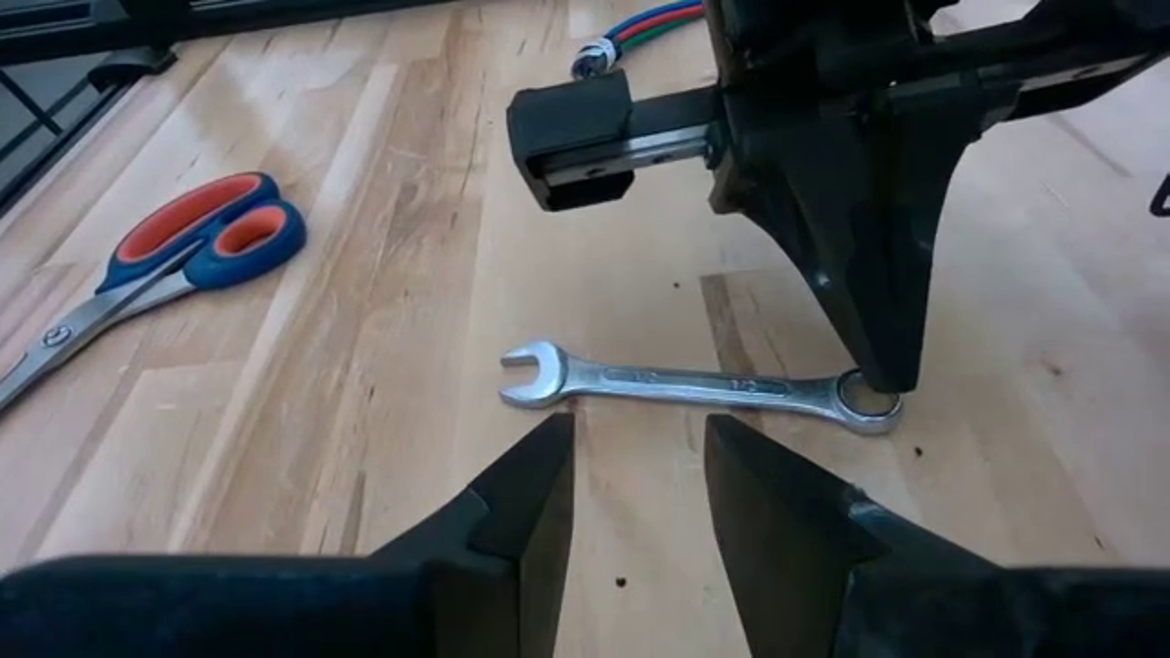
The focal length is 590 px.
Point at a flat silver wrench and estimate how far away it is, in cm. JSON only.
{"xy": [695, 382], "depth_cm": 19.6}
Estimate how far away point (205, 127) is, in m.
0.364
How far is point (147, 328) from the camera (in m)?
0.247
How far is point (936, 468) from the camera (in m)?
0.171
